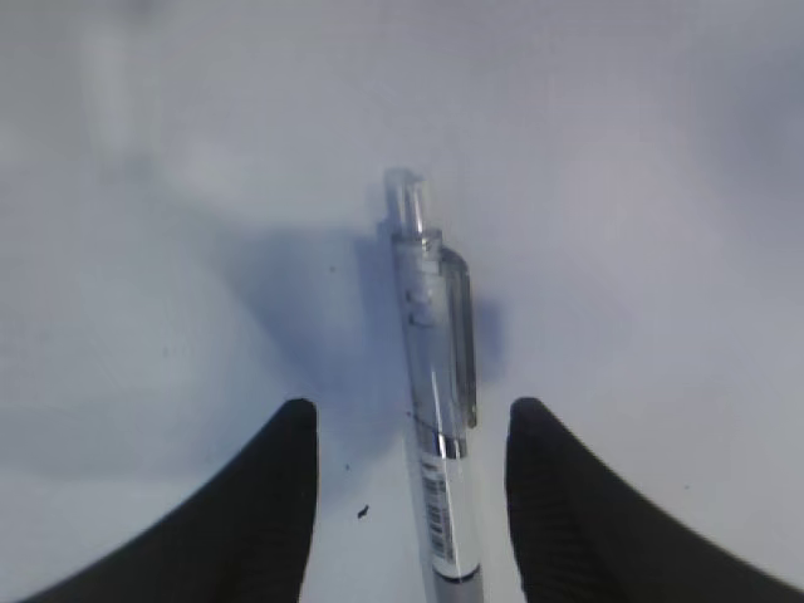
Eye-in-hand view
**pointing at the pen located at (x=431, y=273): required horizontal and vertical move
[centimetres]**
right: 0.3 centimeters, then up: 3.0 centimeters

